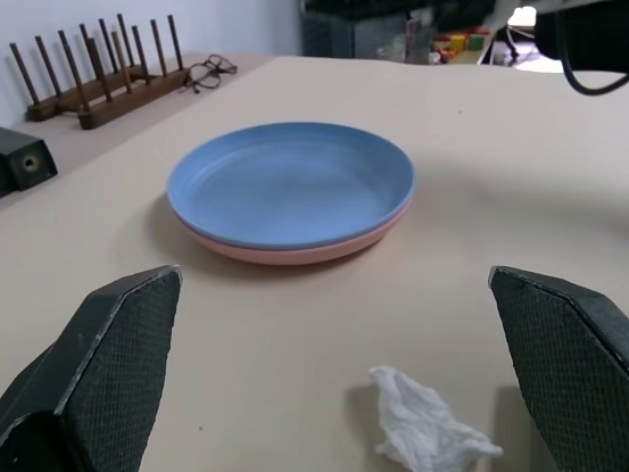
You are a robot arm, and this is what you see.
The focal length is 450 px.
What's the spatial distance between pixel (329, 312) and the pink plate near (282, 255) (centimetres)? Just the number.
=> 4.5
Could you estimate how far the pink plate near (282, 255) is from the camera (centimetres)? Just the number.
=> 27.9
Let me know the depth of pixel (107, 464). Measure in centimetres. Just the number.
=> 6.4
